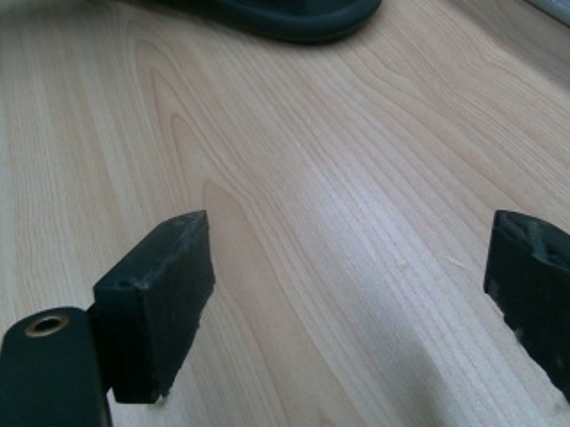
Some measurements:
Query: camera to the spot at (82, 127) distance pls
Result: 249 millimeters
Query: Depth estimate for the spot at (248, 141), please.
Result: 219 millimeters
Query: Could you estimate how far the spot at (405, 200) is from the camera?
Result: 182 millimeters
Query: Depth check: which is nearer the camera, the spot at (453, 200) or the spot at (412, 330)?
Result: the spot at (412, 330)
